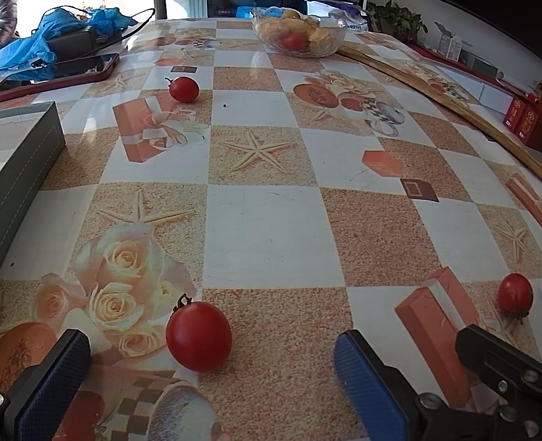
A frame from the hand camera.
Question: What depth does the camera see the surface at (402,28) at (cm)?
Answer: 171.2 cm

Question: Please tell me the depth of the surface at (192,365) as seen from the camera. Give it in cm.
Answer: 9.5 cm

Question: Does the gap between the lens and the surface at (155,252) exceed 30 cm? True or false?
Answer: false

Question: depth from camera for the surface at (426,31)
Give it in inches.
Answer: 68.9 in

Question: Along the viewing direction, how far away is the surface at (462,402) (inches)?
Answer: 4.1 in

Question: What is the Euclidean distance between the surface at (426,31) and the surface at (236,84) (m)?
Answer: 2.214 m

